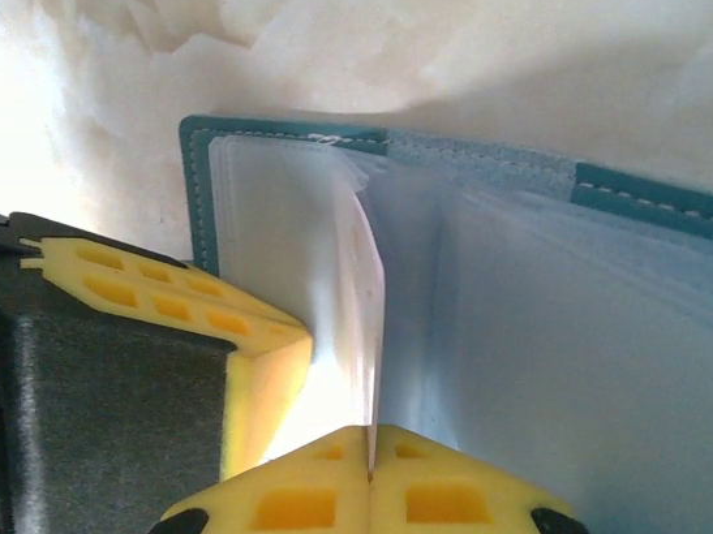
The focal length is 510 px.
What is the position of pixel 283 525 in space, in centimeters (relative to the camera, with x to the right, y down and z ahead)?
(-1.0, 3.6, 7.1)

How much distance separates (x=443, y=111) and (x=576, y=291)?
0.041m

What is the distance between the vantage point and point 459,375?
0.357ft

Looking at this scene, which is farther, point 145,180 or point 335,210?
point 145,180

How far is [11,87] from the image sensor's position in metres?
0.173

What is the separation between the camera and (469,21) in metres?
0.088

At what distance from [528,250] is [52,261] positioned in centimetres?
8.9

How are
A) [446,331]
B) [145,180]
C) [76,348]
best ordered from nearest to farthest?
[76,348] → [446,331] → [145,180]

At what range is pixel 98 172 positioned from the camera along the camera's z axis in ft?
0.536

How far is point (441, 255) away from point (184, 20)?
84 millimetres

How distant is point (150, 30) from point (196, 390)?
0.093 m

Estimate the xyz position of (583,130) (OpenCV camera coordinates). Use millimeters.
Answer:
(38, -23, 85)

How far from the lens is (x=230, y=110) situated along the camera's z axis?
0.409 feet

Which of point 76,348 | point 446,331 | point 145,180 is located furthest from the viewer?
point 145,180

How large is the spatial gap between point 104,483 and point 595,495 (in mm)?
90

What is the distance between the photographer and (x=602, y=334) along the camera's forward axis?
0.296ft

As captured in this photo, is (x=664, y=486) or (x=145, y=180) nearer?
(x=664, y=486)

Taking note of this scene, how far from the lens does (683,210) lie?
8.0 cm

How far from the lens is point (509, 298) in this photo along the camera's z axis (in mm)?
98

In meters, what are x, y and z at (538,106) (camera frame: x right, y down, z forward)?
(0.032, -0.028, 0.087)

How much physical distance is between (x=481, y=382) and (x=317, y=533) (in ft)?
0.184

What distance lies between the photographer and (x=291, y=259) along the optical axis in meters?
0.126

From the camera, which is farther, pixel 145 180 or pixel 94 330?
pixel 145 180
